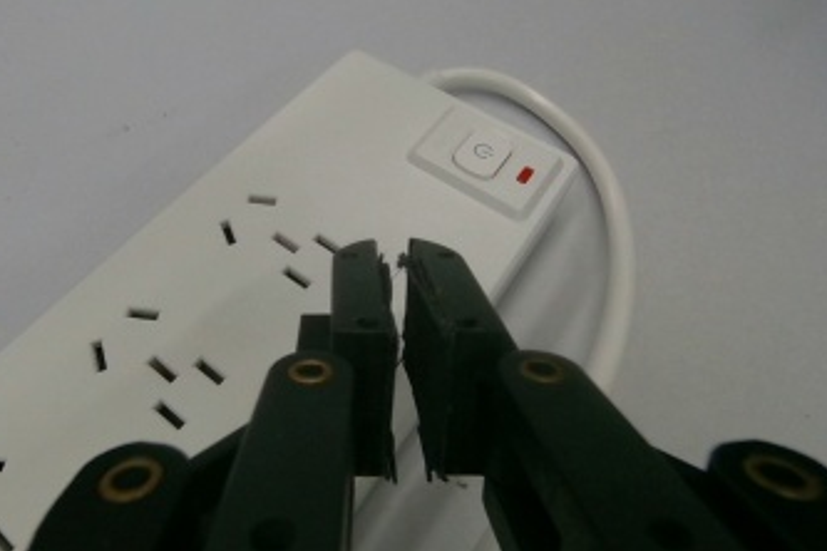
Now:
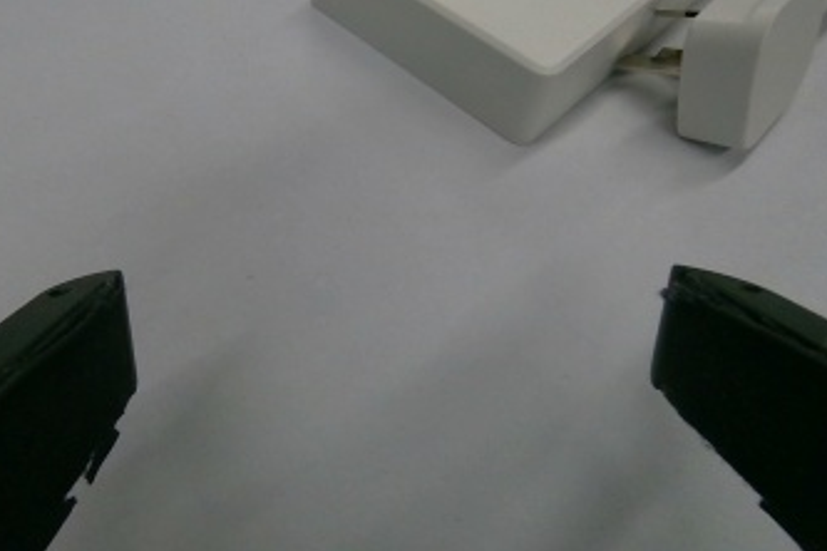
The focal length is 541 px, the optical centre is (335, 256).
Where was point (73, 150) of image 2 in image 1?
out of view
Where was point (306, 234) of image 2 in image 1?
out of view
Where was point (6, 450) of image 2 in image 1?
on the gripper
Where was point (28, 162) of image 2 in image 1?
out of view
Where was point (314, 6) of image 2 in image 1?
out of view
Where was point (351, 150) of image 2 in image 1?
out of view
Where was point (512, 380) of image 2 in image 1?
out of view
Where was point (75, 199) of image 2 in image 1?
out of view
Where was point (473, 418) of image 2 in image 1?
out of view
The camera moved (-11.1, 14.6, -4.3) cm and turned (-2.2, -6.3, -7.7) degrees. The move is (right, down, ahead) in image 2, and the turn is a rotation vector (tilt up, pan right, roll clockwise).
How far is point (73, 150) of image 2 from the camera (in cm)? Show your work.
Match in image 1: out of view, so can't triangulate
Depth ≈ 14.7 cm
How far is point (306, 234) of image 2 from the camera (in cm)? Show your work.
Match in image 1: out of view, so can't triangulate
Depth ≈ 13.2 cm
